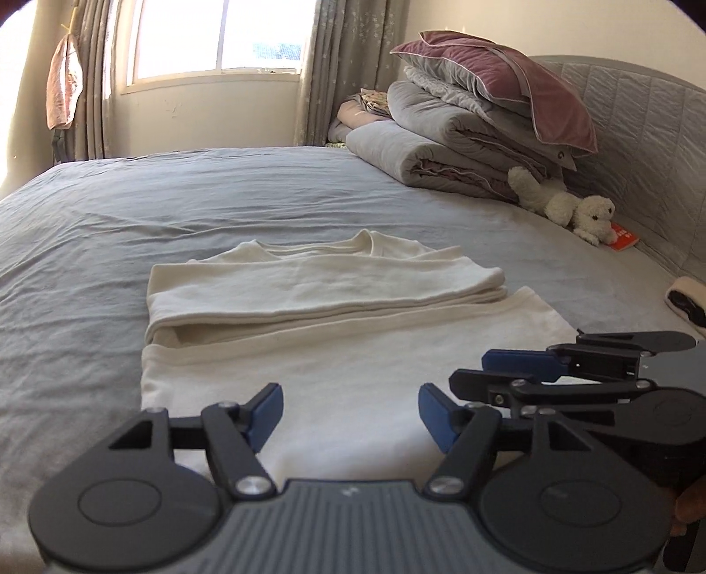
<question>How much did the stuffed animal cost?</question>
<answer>I can't tell its price from a photo.</answer>
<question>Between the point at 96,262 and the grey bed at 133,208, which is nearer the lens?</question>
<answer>point at 96,262</answer>
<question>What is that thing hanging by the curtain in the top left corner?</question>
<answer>It is a pinkish piece of cloth hanging up beside the curtain.</answer>
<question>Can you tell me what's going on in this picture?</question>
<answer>A dark gripper with blue-tipped fingers is held in front of a partly folded white garment on a grey bed, with folded bedding, a stuffed toy and a bright window behind, and another gripper at the right.</answer>
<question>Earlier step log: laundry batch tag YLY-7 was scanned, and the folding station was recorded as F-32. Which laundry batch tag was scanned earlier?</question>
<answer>Tag YLY-7.</answer>
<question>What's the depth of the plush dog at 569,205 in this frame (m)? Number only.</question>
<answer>0.675</answer>
